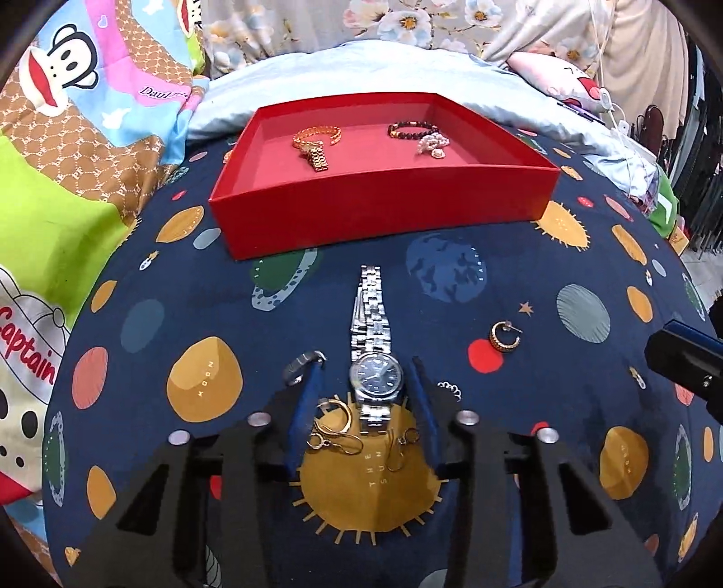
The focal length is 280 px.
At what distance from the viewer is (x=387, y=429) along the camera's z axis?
11.0 cm

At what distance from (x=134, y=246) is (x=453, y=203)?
0.28 metres

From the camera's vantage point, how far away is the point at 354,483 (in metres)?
0.10

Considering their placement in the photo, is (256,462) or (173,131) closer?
(256,462)

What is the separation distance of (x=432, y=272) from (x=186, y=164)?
14.42 inches

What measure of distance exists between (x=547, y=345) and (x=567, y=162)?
1.156ft

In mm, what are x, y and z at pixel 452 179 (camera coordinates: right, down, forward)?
(55, -69, 152)

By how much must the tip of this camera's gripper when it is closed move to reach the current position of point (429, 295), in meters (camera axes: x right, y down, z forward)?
(0.038, -0.034, 0.021)

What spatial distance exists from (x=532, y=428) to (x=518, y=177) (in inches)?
6.10

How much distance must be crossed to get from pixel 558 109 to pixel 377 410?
0.86 metres

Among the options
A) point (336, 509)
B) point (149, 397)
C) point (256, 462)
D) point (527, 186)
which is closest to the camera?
point (256, 462)

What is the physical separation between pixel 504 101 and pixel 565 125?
0.448ft

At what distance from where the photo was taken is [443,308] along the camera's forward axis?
146mm

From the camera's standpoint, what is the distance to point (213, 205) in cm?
13.4

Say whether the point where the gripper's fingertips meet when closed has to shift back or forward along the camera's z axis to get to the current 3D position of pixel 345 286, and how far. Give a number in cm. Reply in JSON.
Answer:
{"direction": "forward", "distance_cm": 2.6}

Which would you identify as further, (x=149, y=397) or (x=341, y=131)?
(x=341, y=131)

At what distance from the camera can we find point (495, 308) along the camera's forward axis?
0.479 feet

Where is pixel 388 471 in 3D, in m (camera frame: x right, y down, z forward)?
(0.011, 0.074, 0.098)

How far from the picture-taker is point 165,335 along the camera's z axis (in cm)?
13.7

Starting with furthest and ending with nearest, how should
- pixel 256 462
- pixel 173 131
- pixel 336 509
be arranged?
pixel 173 131 → pixel 336 509 → pixel 256 462

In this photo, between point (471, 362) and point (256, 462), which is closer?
point (256, 462)

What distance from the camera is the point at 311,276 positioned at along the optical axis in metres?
0.16

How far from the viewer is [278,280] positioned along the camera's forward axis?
16.0cm

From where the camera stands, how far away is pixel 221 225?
146mm

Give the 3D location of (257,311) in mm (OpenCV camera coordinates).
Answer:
(-58, 10, 147)

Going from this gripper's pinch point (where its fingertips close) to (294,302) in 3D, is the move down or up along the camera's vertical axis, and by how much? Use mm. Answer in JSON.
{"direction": "up", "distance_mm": 30}

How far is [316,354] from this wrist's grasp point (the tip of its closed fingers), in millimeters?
22
